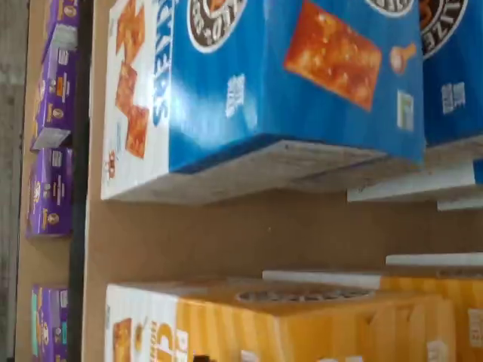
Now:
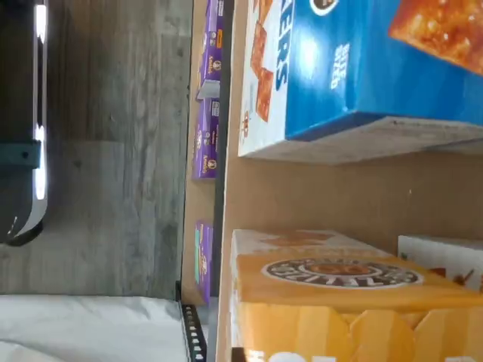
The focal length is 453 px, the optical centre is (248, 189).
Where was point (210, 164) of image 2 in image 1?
[50, 219]
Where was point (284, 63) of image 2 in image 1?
[164, 99]
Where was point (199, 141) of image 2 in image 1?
[37, 193]
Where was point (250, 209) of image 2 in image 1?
[116, 256]
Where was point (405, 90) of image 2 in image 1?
[300, 115]
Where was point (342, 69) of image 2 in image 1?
[238, 98]
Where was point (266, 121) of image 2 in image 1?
[140, 157]
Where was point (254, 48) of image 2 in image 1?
[120, 88]
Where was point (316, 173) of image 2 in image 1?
[184, 214]
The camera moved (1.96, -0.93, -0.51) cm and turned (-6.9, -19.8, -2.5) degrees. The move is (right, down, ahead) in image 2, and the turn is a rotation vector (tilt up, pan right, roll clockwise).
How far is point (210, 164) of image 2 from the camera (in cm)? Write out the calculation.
In image 1: (50, 219)
Lens distortion: small
Without the rotation = (50, 219) rotated by (6.9, 19.8, 2.5) degrees = (218, 159)
Parallax in x = 218 - 210 = 8 px, too small to triangulate
Estimated depth: about 79.0 cm
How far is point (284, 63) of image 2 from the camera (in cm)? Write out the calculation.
In image 1: (164, 99)
Lens distortion: small
Without the rotation = (164, 99) rotated by (6.9, 19.8, 2.5) degrees = (328, 40)
Parallax in x = 328 - 284 = 44 px
Pixels from centre = 328 - 248 = 80 px
Depth = (focal length * move right - pixels from centre * move ahead) / parallax = (453 * 1.96 - 80 * (-0.51)) / 44 = (887.88 - (-40.8)) / 44 = 928.68 / 44 = 21.1 cm
